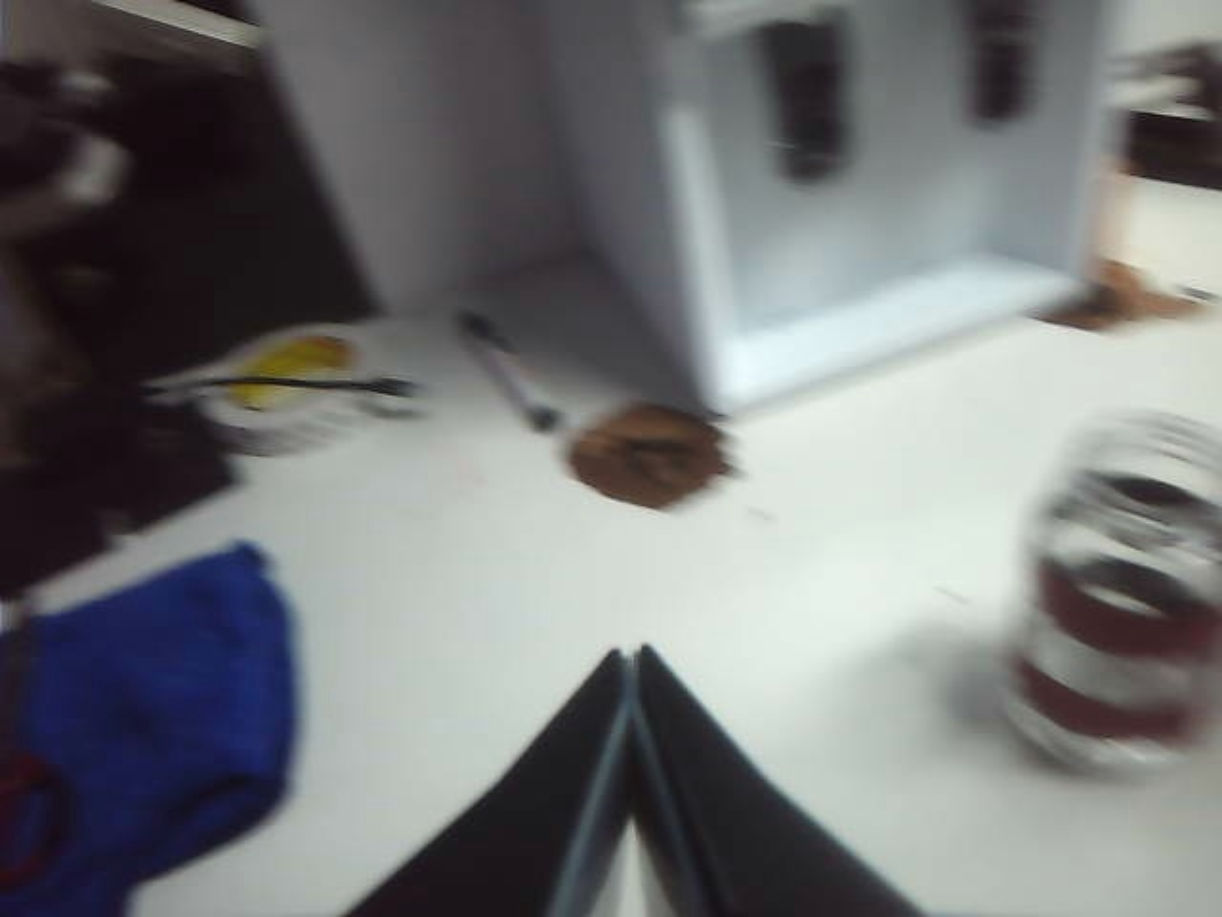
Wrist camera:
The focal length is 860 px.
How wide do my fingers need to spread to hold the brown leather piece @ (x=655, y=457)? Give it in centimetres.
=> 8.1 centimetres
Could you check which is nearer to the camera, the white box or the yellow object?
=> the white box
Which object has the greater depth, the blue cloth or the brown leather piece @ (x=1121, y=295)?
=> the brown leather piece
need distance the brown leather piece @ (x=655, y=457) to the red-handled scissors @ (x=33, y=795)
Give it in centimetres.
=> 34.4 centimetres
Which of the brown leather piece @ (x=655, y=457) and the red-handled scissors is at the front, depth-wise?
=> the red-handled scissors
